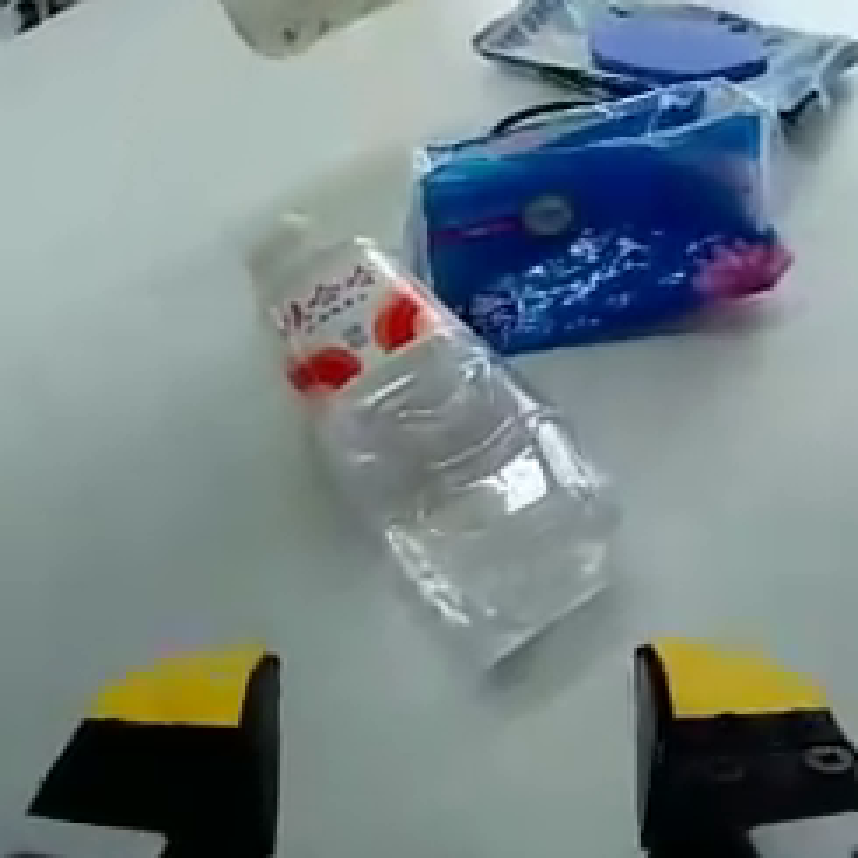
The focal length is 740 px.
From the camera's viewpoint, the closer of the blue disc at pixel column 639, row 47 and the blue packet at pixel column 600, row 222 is the blue packet.
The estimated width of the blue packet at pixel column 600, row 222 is 13 centimeters.
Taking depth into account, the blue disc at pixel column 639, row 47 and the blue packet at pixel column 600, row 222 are 19 centimeters apart.
